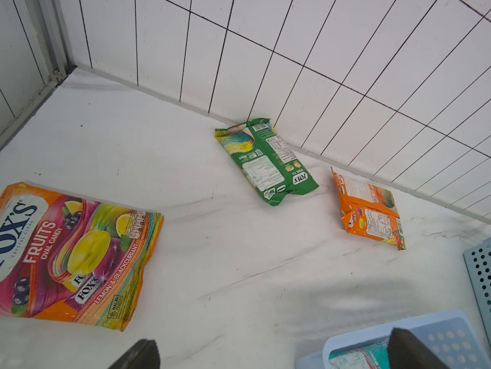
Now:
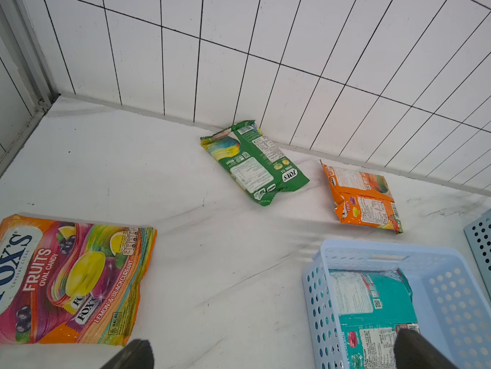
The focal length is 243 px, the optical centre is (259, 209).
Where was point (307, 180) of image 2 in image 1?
[316, 186]
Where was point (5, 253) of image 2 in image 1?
[7, 221]
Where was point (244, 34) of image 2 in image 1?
[272, 31]
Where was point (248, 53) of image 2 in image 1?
[273, 50]
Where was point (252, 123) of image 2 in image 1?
[267, 122]
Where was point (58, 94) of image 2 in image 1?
[74, 65]
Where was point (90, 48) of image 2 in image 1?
[113, 24]
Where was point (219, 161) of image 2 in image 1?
[231, 155]
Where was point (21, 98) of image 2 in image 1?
[37, 64]
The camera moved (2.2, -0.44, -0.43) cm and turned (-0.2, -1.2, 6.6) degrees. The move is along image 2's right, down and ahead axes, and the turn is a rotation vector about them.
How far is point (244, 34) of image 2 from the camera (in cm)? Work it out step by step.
Same point in image 1: (272, 31)
Lens distortion: small, but non-square pixels can throw off triangulation
Estimated depth ≈ 37.6 cm
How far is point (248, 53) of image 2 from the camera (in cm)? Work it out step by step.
Same point in image 1: (273, 50)
Lens distortion: small, but non-square pixels can throw off triangulation
Estimated depth ≈ 39.7 cm
